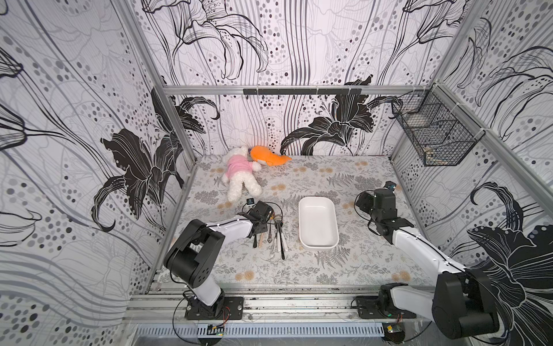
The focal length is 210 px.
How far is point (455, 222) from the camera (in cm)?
83.2
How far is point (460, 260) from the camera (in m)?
0.802
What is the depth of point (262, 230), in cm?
86.9
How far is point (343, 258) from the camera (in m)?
0.869
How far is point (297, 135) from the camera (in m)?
1.163
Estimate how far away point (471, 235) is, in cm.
75.4
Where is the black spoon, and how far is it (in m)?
(280, 245), 0.900 m
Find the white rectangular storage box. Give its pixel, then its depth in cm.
(318, 227), 94.4 cm
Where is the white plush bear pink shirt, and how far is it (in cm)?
(239, 171), 104.9 cm
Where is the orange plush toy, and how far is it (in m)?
(261, 153), 1.169 m
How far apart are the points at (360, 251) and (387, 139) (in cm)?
66.1
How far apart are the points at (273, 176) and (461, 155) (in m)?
0.804
